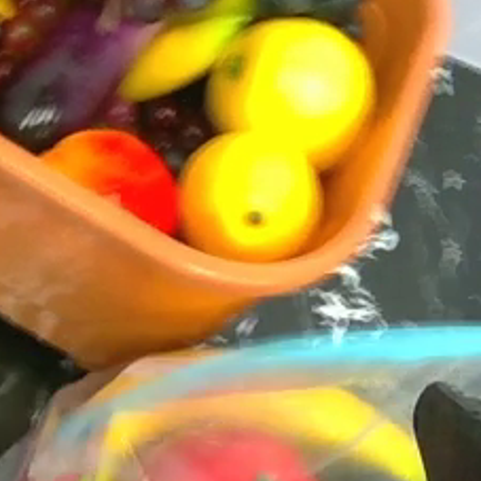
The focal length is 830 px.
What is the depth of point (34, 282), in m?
0.367
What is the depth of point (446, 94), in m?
0.670
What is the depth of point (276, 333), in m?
0.508
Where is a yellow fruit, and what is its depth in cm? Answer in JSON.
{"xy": [295, 81], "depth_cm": 39.4}
